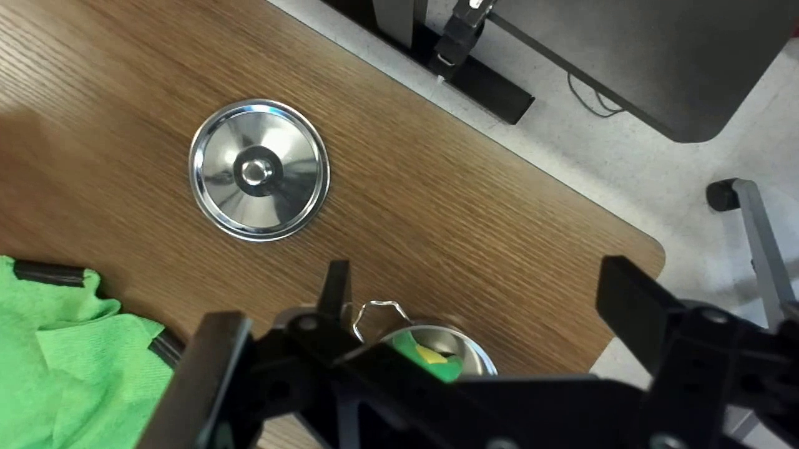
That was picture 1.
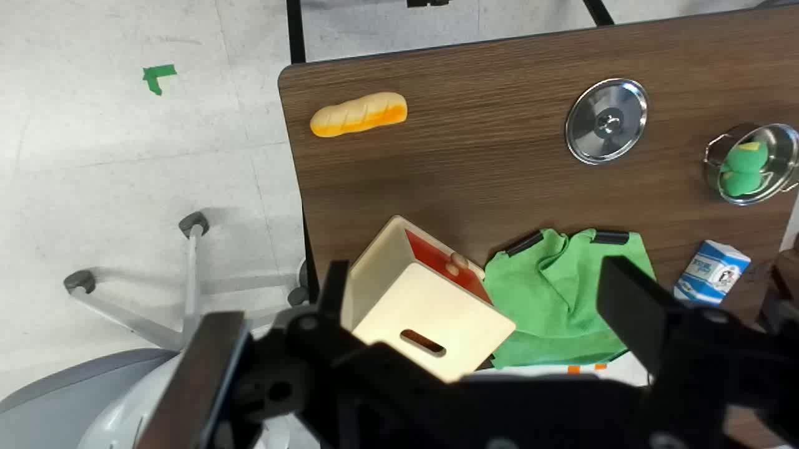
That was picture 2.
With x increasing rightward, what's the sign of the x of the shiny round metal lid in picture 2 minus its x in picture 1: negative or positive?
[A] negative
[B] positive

B

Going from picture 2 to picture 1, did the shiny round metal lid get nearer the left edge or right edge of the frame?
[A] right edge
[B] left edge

B

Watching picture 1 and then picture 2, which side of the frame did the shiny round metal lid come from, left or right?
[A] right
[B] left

B

